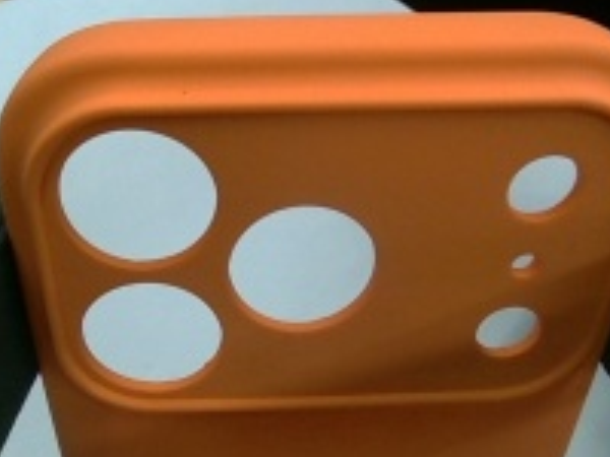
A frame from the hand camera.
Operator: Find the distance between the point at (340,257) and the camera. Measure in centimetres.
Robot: 38.7
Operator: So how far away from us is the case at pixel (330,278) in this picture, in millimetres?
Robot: 375
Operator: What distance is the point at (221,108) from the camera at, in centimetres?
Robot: 6.0
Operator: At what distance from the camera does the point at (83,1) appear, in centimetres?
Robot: 44.4
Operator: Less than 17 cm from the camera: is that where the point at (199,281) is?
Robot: yes
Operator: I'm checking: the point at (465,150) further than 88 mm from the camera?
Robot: no
